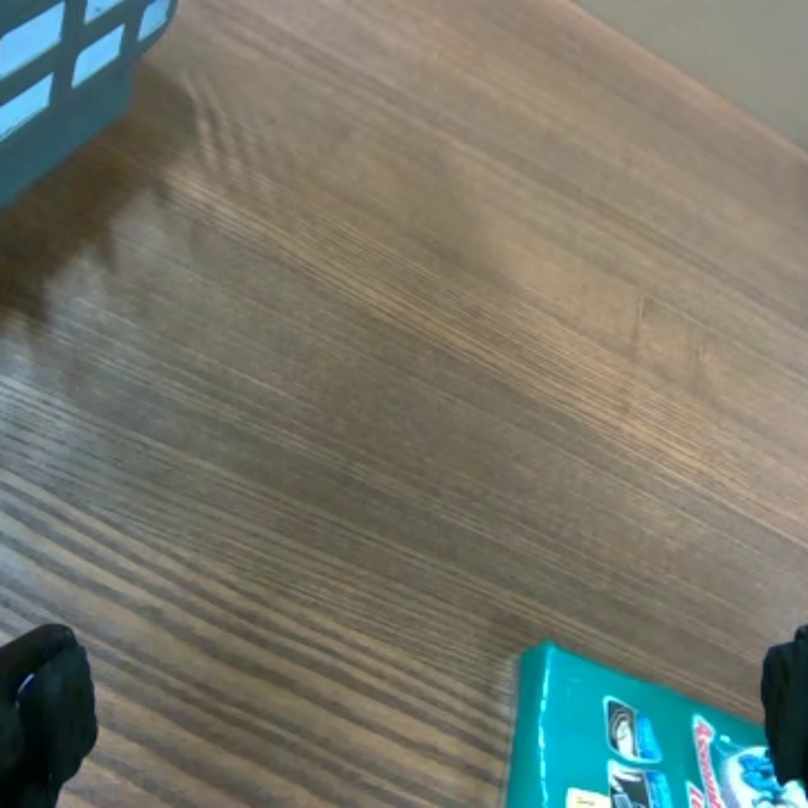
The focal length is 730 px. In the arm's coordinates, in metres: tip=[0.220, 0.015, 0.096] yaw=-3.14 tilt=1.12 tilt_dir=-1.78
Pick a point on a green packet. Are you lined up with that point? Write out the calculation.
Green packet: pixel (625, 744)
Going straight down, the gripper lands at: (253, 781)
Offset right in the picture ~ 0.099 m
Offset up in the picture ~ 0.014 m
Picture right, in the arm's axes = (cos(yaw), sin(yaw)) = (cos(-3.14), sin(-3.14)) = (-1.000, -0.002)
Picture up, in the arm's axes = (-sin(yaw), cos(yaw)) = (0.002, -1.000)
Move = offset right * picture right + offset up * picture up = 0.099 * (-1.000, -0.002) + 0.014 * (0.002, -1.000) = (-0.099, -0.014) m
Goal = tip + move = (0.220, 0.015) + (-0.099, -0.014) = (0.121, 0.001) m
Distance to move = sqrt((-0.099)**2 + (-0.014)**2) = 0.100 m
Lined up (within 0.02 m)? 0.100 >= 0.02, so no
